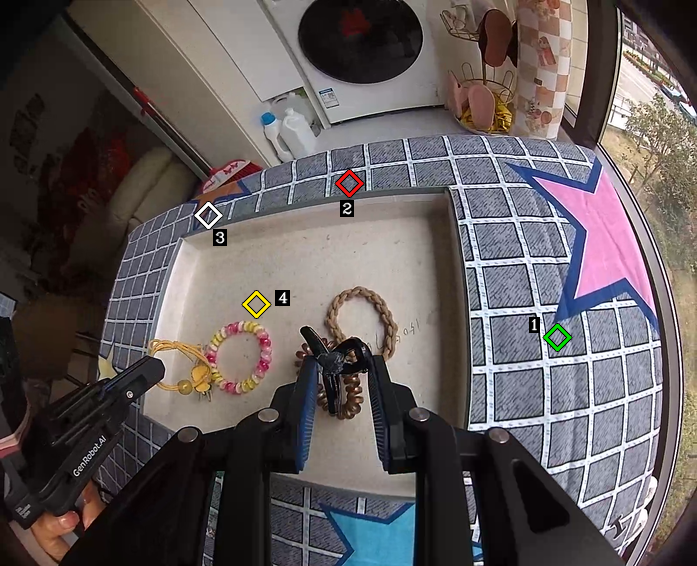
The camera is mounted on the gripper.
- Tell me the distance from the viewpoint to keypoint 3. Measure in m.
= 0.316
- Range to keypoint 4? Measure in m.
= 0.232
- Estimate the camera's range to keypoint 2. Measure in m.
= 0.250
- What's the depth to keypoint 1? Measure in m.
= 0.142
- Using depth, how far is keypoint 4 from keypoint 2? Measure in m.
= 0.148
